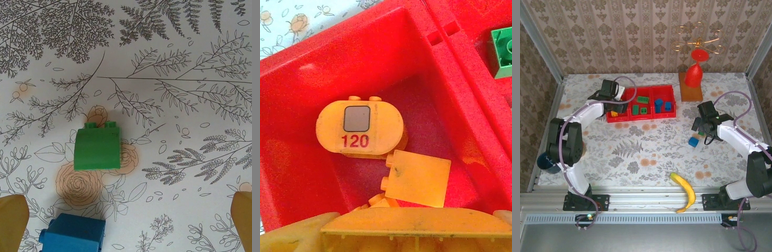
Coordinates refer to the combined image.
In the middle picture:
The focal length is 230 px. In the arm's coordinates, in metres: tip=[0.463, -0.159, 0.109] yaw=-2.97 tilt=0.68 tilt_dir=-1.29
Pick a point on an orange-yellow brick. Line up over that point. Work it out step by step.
Orange-yellow brick: at (418, 243)
Where the gripper would land: (418, 223)
Offset right in the image ≈ 0.002 m
Offset up in the image ≈ -0.002 m
Image right, in the arm's axes = (cos(yaw), sin(yaw)) = (cos(-2.97), sin(-2.97)) = (-0.985, -0.171)
Image up, in the arm's axes = (-sin(yaw), cos(yaw)) = (0.171, -0.985)
Move = offset right * image right + offset up * image up = 0.002 * (-0.985, -0.171) + (-0.002) * (0.171, -0.985) = (-0.002, 0.002) m
Goal = tip + move = (0.463, -0.159) + (-0.002, 0.002) = (0.461, -0.157) m
Length of the move = sqrt((-0.002)^2 + 0.002^2) = 0.003 m
Lined up already (within 0.02 m)? 0.003 < 0.02, so yes
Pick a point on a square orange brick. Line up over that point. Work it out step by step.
Square orange brick: at (418, 179)
Where the gripper would land: (418, 223)
Offset right in the image ≈ -0.004 m
Offset up in the image ≈ 0.021 m
Image right, in the arm's axes = (cos(yaw), sin(yaw)) = (cos(-2.97), sin(-2.97)) = (-0.985, -0.171)
Image up, in the arm's axes = (-sin(yaw), cos(yaw)) = (0.171, -0.985)
Move = offset right * image right + offset up * image up = -0.004 * (-0.985, -0.171) + 0.021 * (0.171, -0.985) = (0.008, -0.020) m
Goal = tip + move = (0.463, -0.159) + (0.008, -0.020) = (0.471, -0.179) m
Length of the move = sqrt(0.008^2 + (-0.020)^2) = 0.022 m
Lined up already (within 0.02 m)? 0.022 >= 0.02, so no
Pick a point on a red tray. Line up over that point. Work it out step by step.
Red tray: at (470, 105)
Where the gripper would land: (418, 223)
Offset right in the image ≈ 0.025 m
Offset up in the image ≈ 0.053 m
Image right, in the arm's axes = (cos(yaw), sin(yaw)) = (cos(-2.97), sin(-2.97)) = (-0.985, -0.171)
Image up, in the arm's axes = (-sin(yaw), cos(yaw)) = (0.171, -0.985)
Move = offset right * image right + offset up * image up = 0.025 * (-0.985, -0.171) + 0.053 * (0.171, -0.985) = (-0.016, -0.056) m
Goal = tip + move = (0.463, -0.159) + (-0.016, -0.056) = (0.447, -0.215) m
Length of the move = sqrt((-0.016)^2 + (-0.056)^2) = 0.058 m
Lined up already (within 0.02 m)? 0.058 >= 0.02, so no
